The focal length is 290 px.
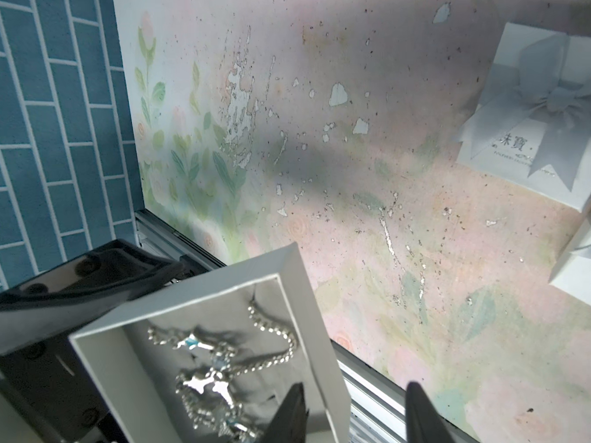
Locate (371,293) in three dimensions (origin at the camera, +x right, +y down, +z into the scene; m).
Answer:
(0.078, 0.068, 0.285)

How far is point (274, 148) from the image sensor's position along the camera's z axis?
0.345 meters

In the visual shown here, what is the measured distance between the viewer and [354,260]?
11.52 inches

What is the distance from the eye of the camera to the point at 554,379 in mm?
180

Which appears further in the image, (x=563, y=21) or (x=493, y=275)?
(x=493, y=275)

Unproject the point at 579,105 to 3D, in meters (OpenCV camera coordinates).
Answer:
(0.146, -0.056, 0.129)

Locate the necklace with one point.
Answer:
(215,381)

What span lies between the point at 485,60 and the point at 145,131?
0.564 meters

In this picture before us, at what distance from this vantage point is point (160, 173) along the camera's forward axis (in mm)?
587

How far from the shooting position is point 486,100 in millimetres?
162

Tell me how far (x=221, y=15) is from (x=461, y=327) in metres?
0.397

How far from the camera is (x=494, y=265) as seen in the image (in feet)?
0.643

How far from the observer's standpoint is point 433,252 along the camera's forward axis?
229 mm

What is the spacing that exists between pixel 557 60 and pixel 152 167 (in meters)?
0.612

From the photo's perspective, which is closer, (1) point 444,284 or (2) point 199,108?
(1) point 444,284

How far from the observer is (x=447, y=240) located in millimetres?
218

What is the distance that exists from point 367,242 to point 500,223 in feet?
0.387
